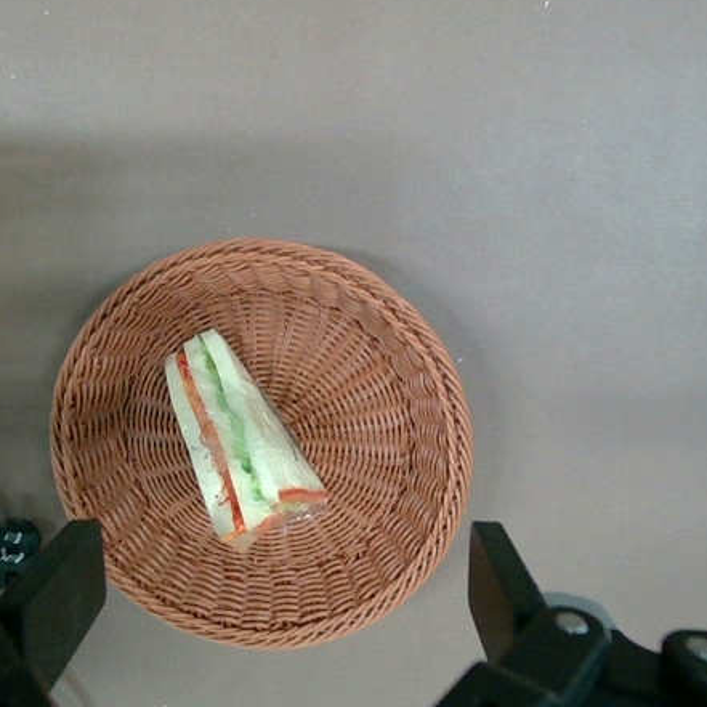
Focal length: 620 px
How wide does the reddish-brown wicker basket measure? Roughly is fine.
Answer:
About 29 cm
In this picture, how far from the camera is the reddish-brown wicker basket? Roughly is fine.
Answer:
About 46 cm
